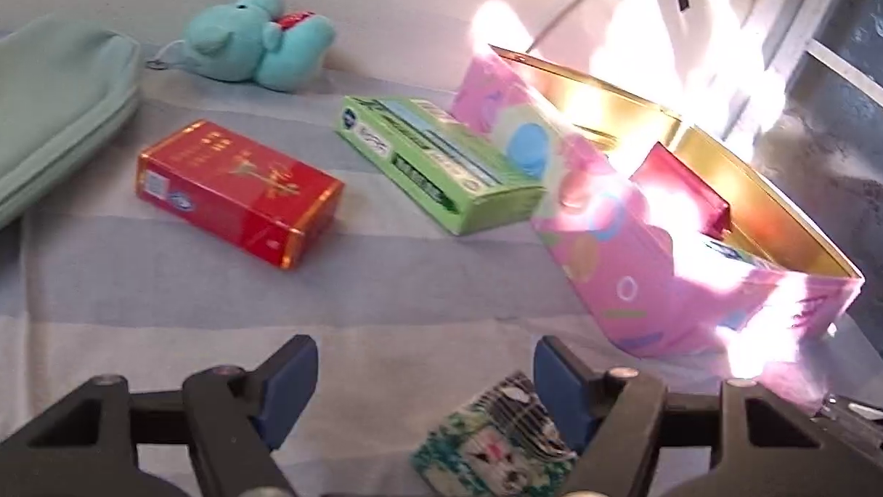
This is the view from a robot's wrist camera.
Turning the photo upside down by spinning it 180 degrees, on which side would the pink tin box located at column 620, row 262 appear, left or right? left
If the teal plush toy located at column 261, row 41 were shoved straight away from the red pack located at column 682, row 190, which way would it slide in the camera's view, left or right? left
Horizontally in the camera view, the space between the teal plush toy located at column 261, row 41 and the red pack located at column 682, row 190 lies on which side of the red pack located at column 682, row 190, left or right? left
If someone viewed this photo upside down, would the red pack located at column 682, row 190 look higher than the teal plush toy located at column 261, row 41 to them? yes
